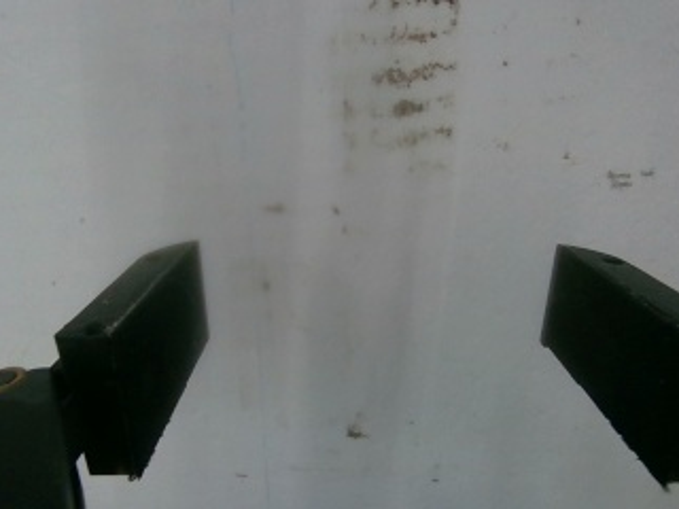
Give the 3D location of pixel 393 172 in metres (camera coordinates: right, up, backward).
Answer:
(0.020, 0.030, -0.167)

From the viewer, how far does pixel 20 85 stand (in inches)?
6.56

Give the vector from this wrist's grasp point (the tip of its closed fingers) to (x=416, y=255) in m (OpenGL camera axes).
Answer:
(0.022, 0.006, -0.062)

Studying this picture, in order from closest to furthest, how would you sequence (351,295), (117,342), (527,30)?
(117,342) → (527,30) → (351,295)

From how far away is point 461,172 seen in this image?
0.544 feet

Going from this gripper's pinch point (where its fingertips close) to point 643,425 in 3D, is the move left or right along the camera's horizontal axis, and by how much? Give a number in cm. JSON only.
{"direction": "right", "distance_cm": 4.3}

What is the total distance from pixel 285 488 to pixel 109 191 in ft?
0.490

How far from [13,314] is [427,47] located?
0.651 ft

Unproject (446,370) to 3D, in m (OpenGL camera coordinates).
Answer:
(0.043, -0.047, -0.186)

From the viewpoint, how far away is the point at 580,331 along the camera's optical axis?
3.72 inches

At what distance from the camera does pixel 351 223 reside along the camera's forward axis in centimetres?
17.3

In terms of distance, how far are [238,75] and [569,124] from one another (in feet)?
0.382

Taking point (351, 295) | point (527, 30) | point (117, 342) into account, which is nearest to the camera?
point (117, 342)

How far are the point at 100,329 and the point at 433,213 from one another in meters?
0.127

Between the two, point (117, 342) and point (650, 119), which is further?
point (650, 119)

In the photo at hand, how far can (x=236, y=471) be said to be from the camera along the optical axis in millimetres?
206

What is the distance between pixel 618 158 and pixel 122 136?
0.179 m

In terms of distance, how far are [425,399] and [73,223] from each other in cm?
16.0

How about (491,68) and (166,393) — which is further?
(491,68)

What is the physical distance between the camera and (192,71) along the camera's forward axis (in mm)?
162

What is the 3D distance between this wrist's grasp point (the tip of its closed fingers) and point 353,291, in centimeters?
6.8

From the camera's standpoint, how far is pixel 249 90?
0.533 ft

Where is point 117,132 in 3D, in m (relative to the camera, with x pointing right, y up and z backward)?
(-0.083, 0.046, -0.169)

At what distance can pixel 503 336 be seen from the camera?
181mm

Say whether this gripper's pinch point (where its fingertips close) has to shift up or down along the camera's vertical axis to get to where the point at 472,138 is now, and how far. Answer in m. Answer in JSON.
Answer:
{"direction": "up", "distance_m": 0.047}

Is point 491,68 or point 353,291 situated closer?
point 491,68

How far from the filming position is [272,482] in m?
0.207
